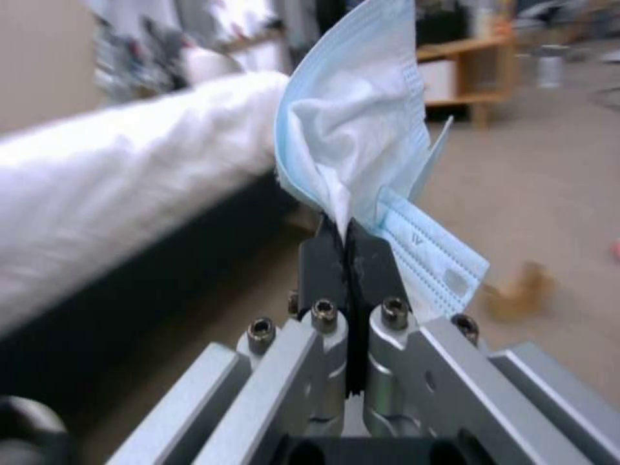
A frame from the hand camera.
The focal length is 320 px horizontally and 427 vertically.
Query: Give the range difference of the spot at pixel (266, 181) relative to the spot at pixel (122, 149). A rough figure will do.
Result: 0.33 m
Query: How far apart are the spot at pixel (114, 125) and the spot at pixel (113, 304) in real space, point to point? A rough figure will do.
Result: 0.33 m
Query: What's the depth to the spot at pixel (114, 125)? A rough figure will do.
Result: 0.75 m
